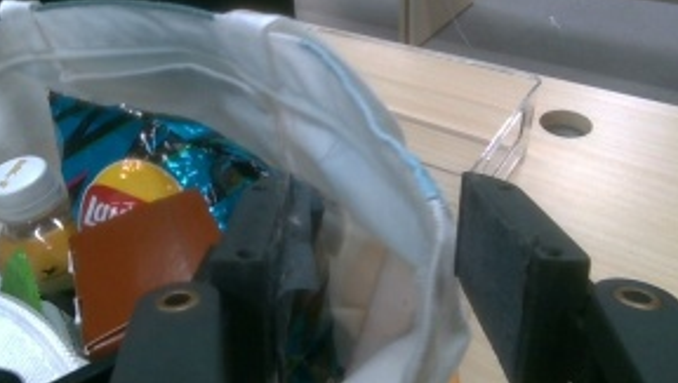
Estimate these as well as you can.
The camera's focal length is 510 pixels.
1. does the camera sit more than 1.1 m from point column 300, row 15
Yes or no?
yes
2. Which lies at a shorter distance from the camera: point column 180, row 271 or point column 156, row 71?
point column 180, row 271
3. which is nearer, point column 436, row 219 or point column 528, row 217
point column 528, row 217
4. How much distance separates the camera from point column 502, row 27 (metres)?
2.095 m
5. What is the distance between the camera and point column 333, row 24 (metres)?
2.208 m
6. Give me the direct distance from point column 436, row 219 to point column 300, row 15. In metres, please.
2.350 m
